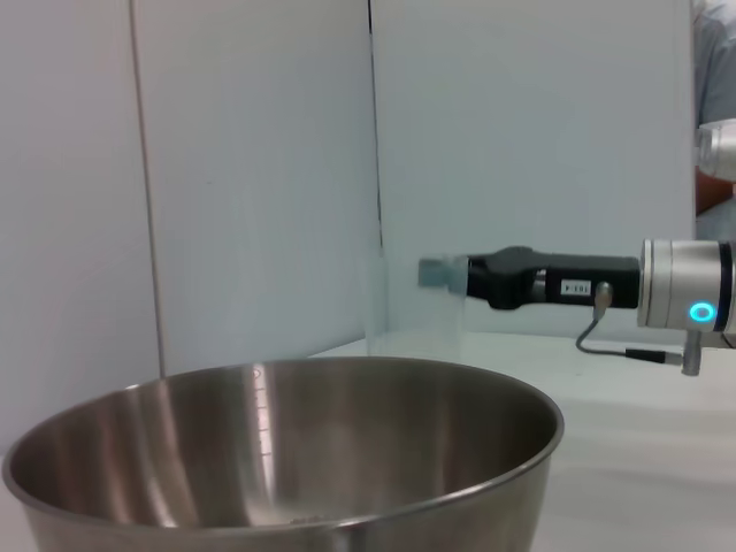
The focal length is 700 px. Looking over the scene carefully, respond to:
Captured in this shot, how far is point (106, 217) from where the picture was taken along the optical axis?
0.62m

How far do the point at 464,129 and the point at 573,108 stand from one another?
139mm

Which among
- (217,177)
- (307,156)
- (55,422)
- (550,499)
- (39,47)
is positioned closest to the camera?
(55,422)

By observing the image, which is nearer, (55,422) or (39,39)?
(55,422)

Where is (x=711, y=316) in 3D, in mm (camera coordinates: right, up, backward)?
(211, -23, -426)

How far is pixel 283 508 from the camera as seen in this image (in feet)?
1.16

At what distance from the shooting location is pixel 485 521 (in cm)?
21.1

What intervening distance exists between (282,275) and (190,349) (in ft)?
0.51

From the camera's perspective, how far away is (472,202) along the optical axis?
2.974ft

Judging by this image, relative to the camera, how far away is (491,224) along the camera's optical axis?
2.931 feet

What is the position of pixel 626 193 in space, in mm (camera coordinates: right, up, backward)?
(303, 97, -803)

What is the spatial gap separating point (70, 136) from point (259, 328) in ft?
0.94

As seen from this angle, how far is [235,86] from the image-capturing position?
749 mm

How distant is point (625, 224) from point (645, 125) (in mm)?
112

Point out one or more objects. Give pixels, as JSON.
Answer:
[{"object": "upright cup", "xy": [404, 316]}]

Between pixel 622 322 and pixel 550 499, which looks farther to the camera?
pixel 622 322

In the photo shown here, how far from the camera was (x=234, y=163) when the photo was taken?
746 mm

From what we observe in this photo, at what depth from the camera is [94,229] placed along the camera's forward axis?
2.005 ft
